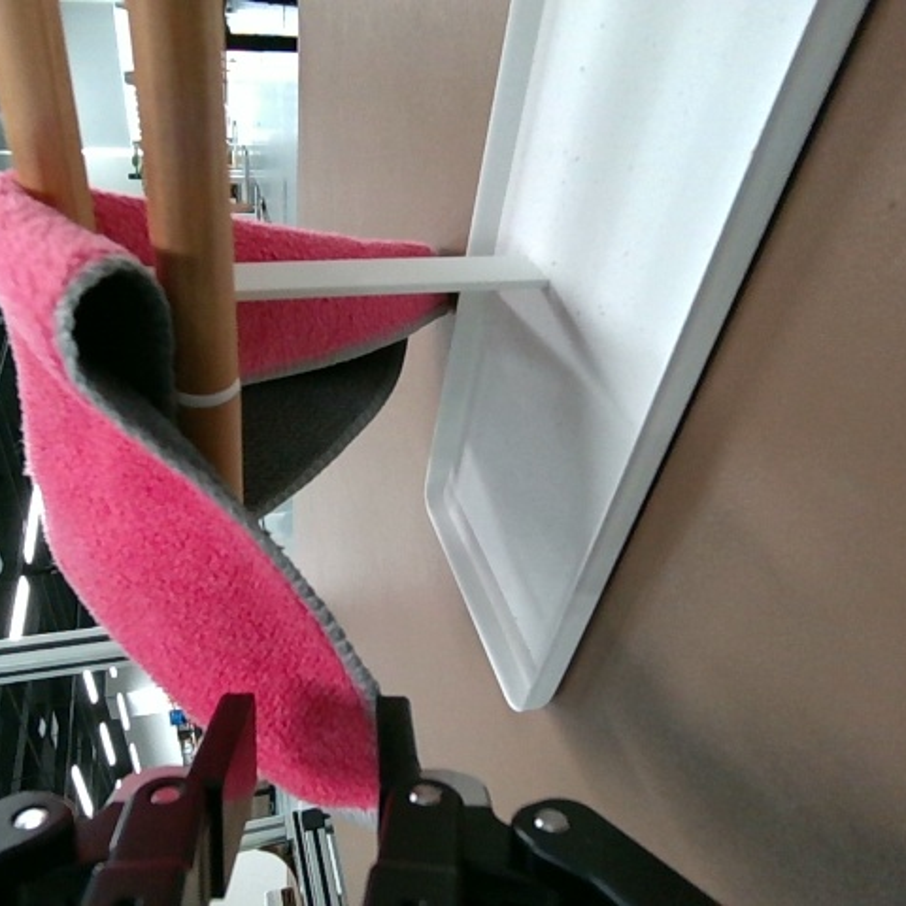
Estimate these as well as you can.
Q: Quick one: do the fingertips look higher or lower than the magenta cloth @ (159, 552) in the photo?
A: lower
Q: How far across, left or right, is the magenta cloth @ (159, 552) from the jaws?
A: left: 0.033 m
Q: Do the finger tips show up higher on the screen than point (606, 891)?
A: yes
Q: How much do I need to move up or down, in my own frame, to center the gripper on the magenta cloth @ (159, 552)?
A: up: 0.042 m
